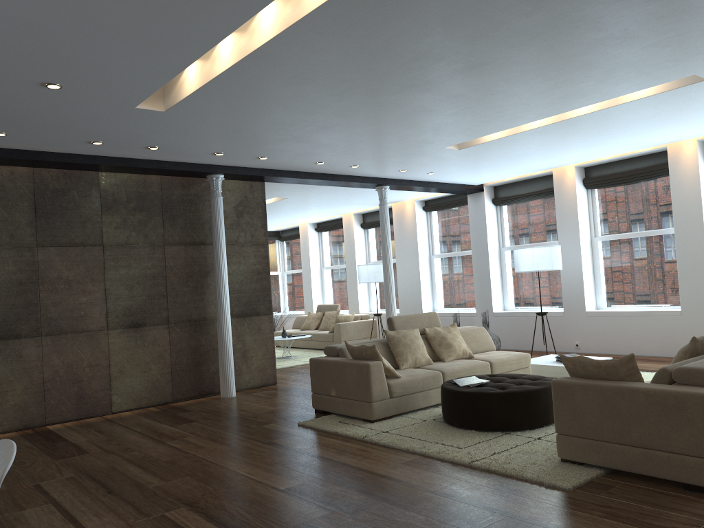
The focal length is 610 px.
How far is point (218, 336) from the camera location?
7.90m

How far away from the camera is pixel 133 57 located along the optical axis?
4.19 metres

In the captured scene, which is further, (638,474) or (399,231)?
(399,231)

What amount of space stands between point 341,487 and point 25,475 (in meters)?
2.66

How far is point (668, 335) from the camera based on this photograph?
8702 mm

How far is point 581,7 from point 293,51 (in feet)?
6.30

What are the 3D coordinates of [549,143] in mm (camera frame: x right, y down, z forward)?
(2557, -1561, 7888)

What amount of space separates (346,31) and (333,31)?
0.09 m

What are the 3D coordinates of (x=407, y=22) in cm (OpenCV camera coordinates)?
(36, -155, 392)

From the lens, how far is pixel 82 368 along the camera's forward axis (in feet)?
23.1

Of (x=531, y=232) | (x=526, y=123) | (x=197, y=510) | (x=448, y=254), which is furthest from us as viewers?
(x=448, y=254)

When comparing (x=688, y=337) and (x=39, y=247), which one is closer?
(x=39, y=247)

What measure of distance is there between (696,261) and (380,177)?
4.63m

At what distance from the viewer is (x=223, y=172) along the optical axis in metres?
7.89

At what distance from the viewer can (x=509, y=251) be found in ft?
36.7

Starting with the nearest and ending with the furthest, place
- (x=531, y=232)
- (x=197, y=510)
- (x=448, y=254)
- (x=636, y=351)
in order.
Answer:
(x=197, y=510)
(x=636, y=351)
(x=531, y=232)
(x=448, y=254)

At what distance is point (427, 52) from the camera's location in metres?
4.46

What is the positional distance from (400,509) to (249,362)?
5.12m

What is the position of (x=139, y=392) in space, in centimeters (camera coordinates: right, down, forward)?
(-259, 157, 745)

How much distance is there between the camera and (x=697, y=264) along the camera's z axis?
8367mm

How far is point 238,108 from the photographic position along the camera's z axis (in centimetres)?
550

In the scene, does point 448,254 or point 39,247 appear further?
point 448,254

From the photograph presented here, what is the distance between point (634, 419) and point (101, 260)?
5.97 m
